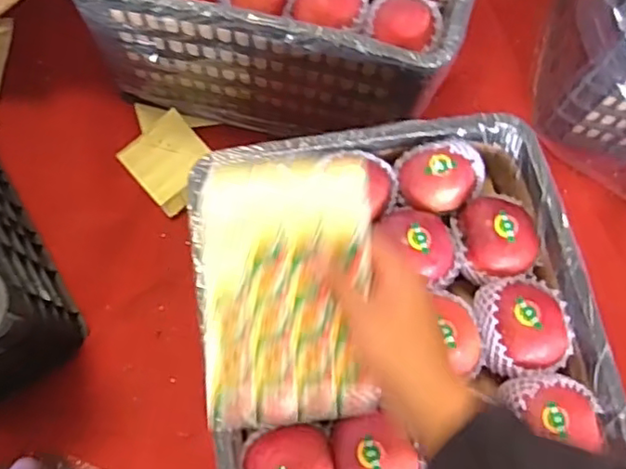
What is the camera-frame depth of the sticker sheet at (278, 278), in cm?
42.8
